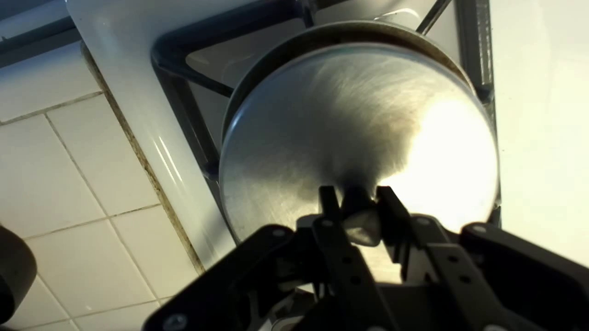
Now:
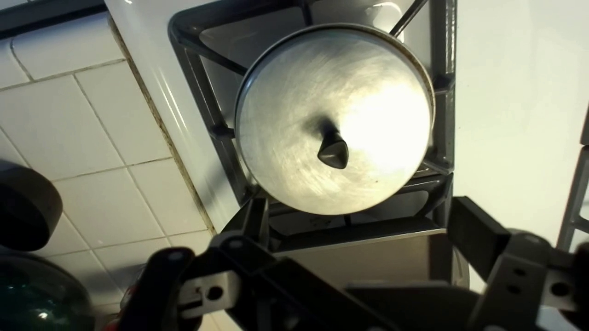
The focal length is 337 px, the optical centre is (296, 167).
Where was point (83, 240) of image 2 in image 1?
[61, 308]
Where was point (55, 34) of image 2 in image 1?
[23, 69]
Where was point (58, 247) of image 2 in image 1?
[32, 318]
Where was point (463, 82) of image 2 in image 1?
[504, 95]
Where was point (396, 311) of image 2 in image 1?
on the gripper
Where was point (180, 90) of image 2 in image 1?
[167, 125]
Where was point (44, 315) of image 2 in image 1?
out of view
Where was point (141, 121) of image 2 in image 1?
[123, 163]
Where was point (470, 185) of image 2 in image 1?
[524, 221]
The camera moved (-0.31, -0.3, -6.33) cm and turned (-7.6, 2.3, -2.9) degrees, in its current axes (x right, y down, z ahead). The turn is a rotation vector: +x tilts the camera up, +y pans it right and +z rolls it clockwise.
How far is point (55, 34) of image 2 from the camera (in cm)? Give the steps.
In image 1: (23, 69)
Lens distortion: small
With the camera's turn undone = (23, 69) rotated by (7.6, -2.3, 2.9) degrees = (-9, -2)
Disparity in x = -9 - 55 = -64 px
Pixels from centre = -9 - 296 = -305 px
Depth = (focal length * move right - pixels from centre * move ahead) / disparity = (337 * (-0.31) - (-305) * (-6.33)) / (-64) = (-104.47 - 1930.65) / (-64) = -2035.12 / (-64) = 31.8 cm
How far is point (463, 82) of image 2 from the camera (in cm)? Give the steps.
In image 1: (504, 95)
Lens distortion: small
With the camera's turn undone = (504, 95) rotated by (7.6, -2.3, 2.9) degrees = (497, 60)
Disparity in x = 497 - 463 = 34 px
Pixels from centre = 497 - 296 = 201 px
Depth = (focal length * move right - pixels from centre * move ahead) / disparity = (337 * (-0.31) - 201 * (-6.33)) / 34 = (-104.47 - (-1272.33)) / 34 = 1167.86 / 34 = 34.3 cm
